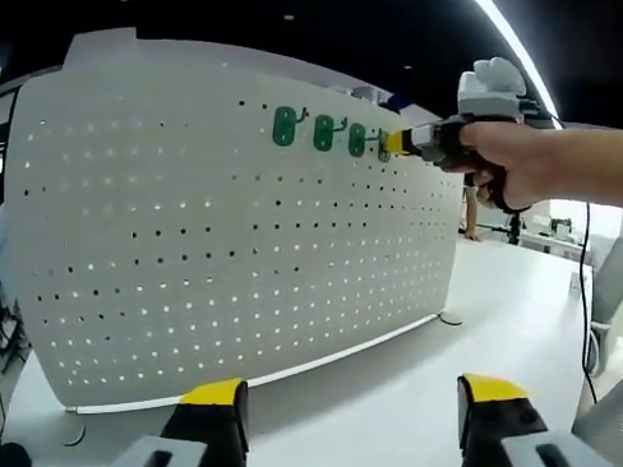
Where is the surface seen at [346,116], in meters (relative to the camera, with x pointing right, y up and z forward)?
(0.040, 0.147, 0.316)

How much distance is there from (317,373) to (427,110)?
4582mm

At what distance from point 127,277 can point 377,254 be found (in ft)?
1.075

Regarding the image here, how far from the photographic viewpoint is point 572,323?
41.5 cm

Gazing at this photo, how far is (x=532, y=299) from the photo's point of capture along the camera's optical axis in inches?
23.44

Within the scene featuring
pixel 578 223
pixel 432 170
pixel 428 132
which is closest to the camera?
pixel 428 132

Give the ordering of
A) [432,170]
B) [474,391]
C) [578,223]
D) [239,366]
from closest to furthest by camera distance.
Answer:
[474,391] → [239,366] → [432,170] → [578,223]

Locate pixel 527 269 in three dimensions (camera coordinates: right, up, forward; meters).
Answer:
(0.967, -0.147, 0.923)

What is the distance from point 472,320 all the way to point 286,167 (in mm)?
503

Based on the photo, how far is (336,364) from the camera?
14.48 inches

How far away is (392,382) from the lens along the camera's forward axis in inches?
12.67

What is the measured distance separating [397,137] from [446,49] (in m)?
3.203

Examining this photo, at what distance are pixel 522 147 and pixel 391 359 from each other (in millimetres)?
351

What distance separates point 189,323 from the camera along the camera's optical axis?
26.1 cm

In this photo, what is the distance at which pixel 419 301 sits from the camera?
47.4cm

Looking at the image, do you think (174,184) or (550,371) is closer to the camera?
(174,184)

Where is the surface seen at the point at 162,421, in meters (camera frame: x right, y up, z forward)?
(-0.184, -0.208, 0.222)

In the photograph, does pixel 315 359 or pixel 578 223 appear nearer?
pixel 315 359

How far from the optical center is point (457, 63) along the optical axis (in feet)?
8.352

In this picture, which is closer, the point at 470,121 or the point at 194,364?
the point at 470,121

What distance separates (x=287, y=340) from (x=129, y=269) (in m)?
0.213

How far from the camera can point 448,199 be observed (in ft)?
1.534

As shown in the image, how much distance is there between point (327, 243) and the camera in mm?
338
